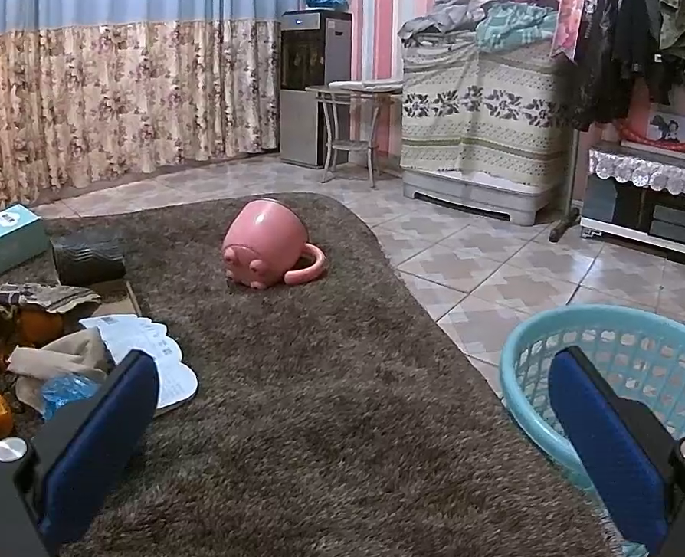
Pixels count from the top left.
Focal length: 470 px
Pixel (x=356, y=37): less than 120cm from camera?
no
